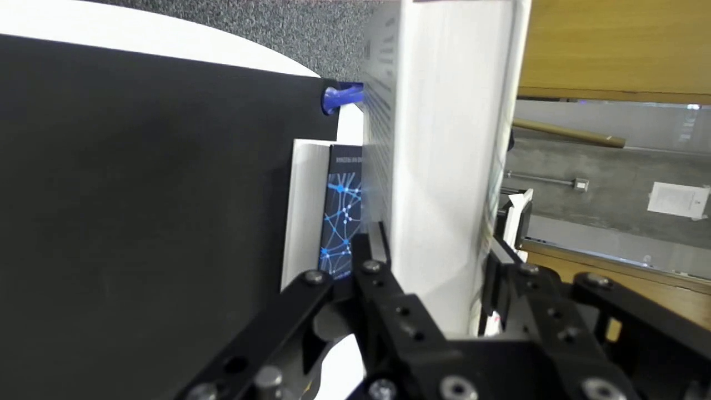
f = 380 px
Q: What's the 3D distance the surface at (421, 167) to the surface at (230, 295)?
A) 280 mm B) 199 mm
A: A)
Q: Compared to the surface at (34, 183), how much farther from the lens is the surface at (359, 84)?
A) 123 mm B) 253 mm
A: B)
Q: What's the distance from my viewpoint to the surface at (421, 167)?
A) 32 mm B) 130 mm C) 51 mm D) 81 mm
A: B)
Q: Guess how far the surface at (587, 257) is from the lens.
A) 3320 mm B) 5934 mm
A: A)
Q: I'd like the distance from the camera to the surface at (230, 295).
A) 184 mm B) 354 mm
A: B)
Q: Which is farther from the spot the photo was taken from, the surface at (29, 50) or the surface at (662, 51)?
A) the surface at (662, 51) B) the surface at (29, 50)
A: A)
